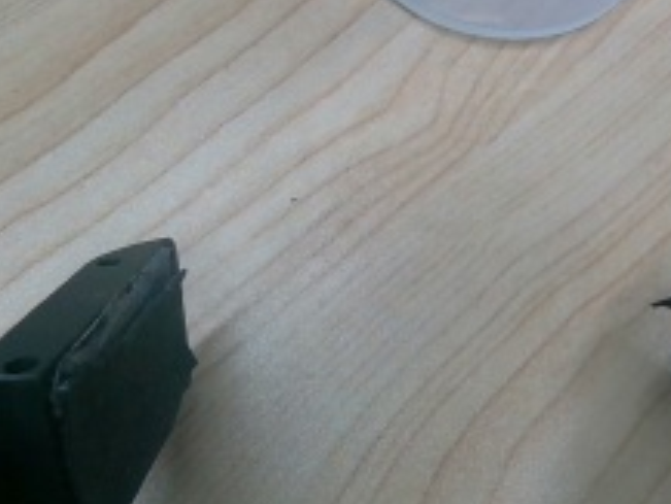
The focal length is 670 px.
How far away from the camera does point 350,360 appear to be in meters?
0.104

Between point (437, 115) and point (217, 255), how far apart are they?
0.048 m

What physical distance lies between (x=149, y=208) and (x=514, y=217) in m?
0.063

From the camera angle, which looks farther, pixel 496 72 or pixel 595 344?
pixel 496 72

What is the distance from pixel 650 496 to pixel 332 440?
0.047m

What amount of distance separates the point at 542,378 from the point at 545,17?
7.6cm

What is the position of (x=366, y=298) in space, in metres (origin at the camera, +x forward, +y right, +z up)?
(0.109, 0.005, -0.008)

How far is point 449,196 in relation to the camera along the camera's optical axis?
11.7cm

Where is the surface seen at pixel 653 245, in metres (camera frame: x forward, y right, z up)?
(0.110, 0.054, 0.001)

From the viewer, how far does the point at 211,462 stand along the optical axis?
9.8cm

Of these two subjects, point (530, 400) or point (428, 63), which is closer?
point (530, 400)

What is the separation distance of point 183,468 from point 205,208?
4.4 cm

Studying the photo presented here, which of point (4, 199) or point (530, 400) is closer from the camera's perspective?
point (530, 400)

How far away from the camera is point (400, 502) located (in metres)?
0.093

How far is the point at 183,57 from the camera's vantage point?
13.6 cm

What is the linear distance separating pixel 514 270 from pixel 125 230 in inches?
2.60

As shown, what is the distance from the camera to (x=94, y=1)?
0.473ft

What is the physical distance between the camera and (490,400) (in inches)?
3.91

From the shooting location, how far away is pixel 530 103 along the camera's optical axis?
126 millimetres

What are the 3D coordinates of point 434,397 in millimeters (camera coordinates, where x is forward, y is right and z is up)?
(100, 15, -22)

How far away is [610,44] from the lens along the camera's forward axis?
0.432 ft
